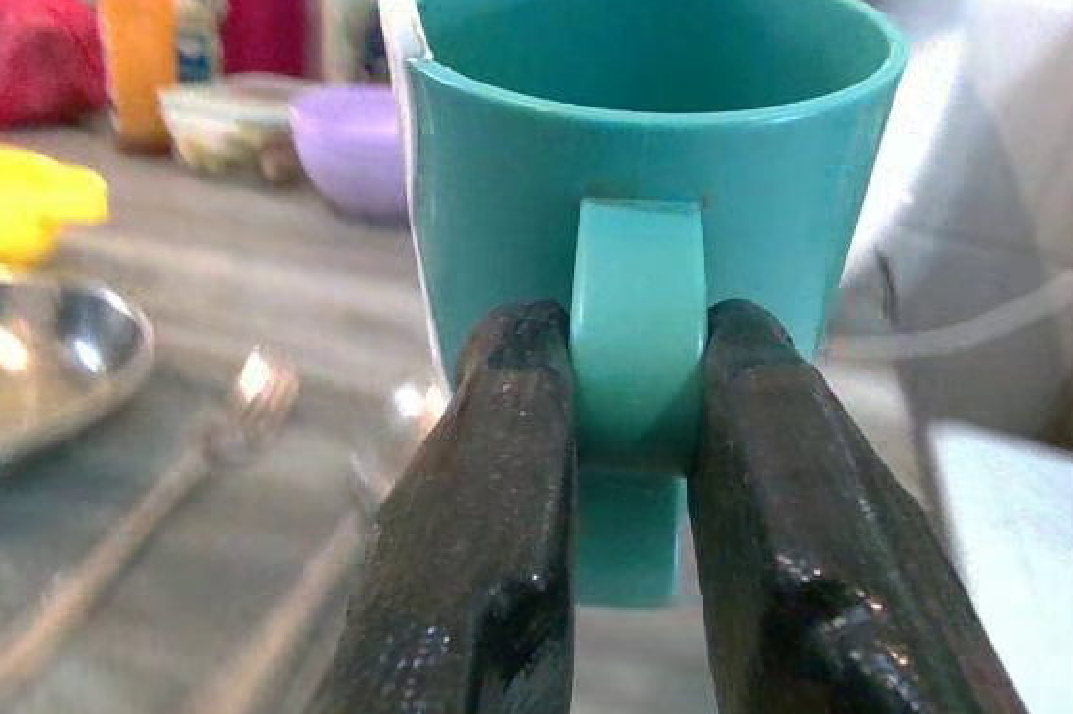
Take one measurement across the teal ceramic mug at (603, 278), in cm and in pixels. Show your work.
Real size ≈ 7.0 cm
Edge pixels: (428, 303), (847, 245)
Size in the image = √((847 − 428)² + (303 − 245)²) = 423 px
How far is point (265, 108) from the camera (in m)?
0.625
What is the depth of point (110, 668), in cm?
21.9
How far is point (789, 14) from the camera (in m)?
0.147
